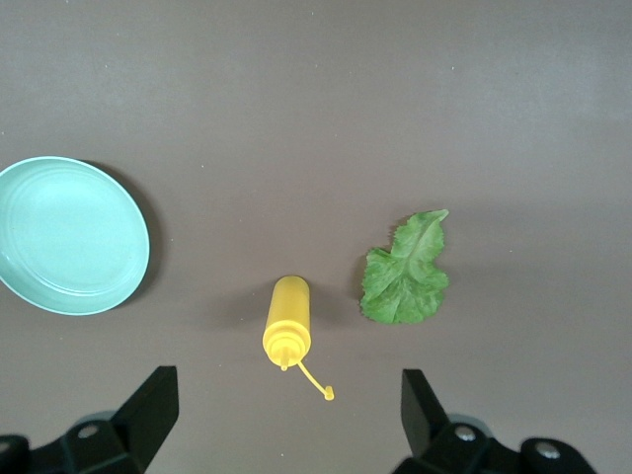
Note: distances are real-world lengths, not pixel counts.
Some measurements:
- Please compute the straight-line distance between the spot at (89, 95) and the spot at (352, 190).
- Around 32.7cm
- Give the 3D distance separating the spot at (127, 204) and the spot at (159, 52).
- Around 18.0cm
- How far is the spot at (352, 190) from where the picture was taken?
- Around 47.6cm
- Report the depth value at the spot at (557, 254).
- Around 50.9cm
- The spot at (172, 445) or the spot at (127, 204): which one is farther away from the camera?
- The spot at (172, 445)
